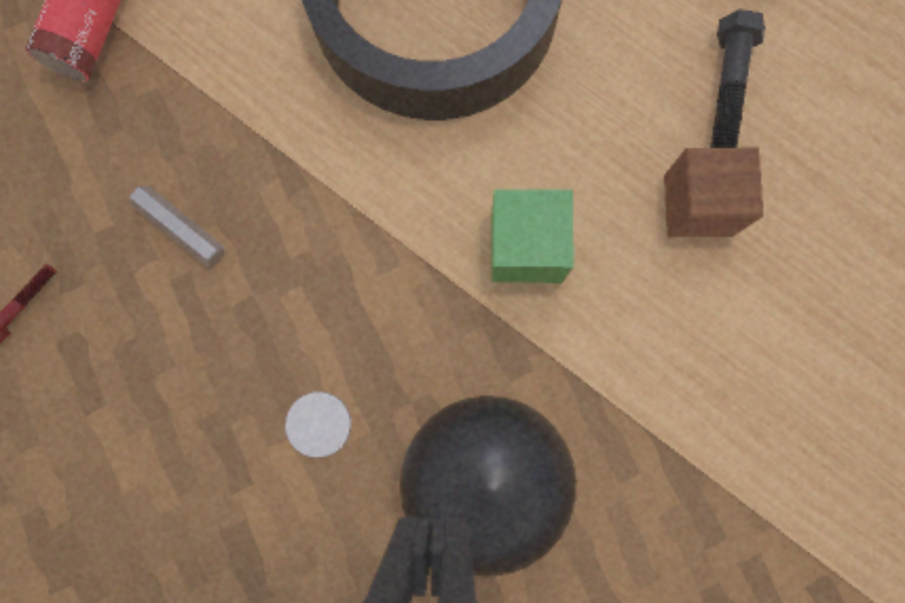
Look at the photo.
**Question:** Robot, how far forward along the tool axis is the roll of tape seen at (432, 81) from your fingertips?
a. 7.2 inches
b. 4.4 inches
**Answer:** b

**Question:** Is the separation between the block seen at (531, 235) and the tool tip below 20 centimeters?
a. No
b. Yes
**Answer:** b

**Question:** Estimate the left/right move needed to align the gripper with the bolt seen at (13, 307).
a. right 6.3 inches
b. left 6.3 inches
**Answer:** b

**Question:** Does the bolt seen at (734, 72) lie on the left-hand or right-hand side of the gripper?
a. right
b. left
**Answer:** a

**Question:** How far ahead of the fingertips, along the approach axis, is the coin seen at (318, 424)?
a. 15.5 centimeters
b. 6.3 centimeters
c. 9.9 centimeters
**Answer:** c

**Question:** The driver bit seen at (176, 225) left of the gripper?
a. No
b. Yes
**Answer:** b

